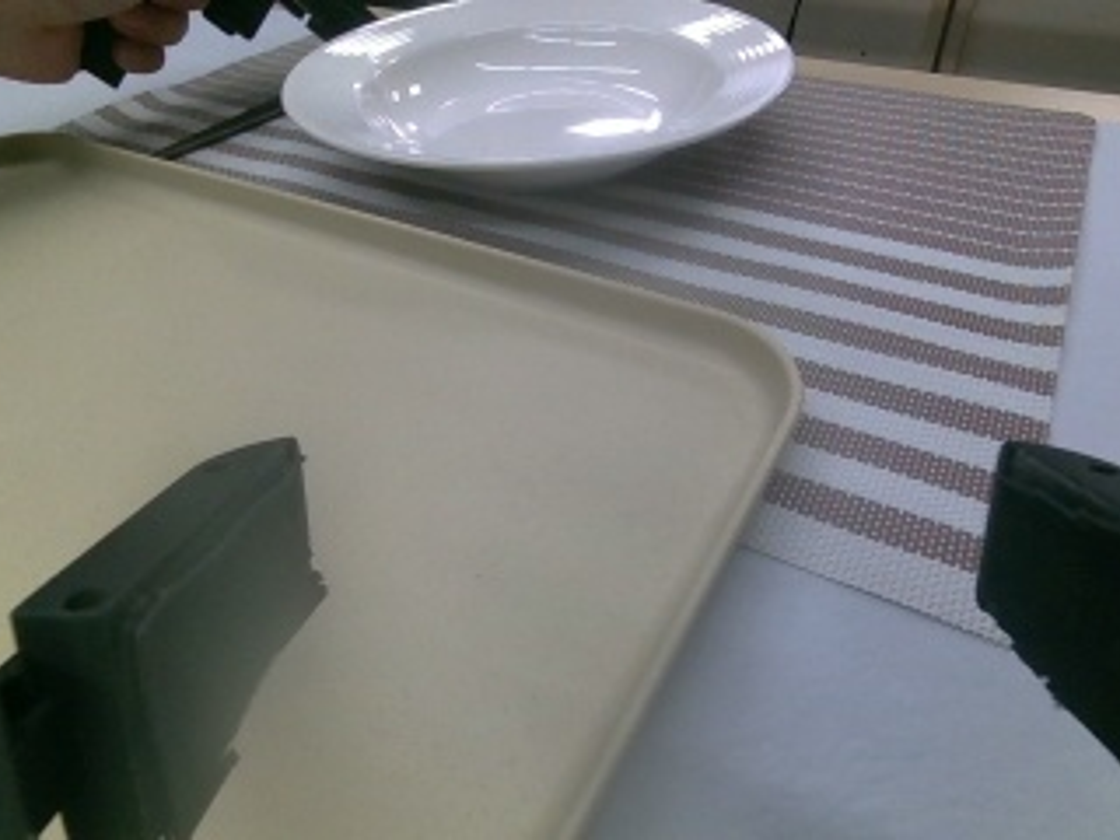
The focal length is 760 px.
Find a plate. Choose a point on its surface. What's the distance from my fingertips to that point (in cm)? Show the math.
Where the fingertips would meet: pixel (633, 463), depth ≈ 11.2 cm
Plate: pixel (533, 82), depth ≈ 36.9 cm
Ahead = object depth − fingertip depth = 36.9 − 11.2 = 25.7 cm
Right of the fingertips ≈ -2.8 cm
Down from the fingertips ≈ -17.0 cm
Distance = √(ahead² + right² + down²) = √(25.7² + (-2.8)² + (-17.0)²) = 30.9 cm
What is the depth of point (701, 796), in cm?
13.3
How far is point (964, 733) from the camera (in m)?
0.138
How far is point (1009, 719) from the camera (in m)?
0.140
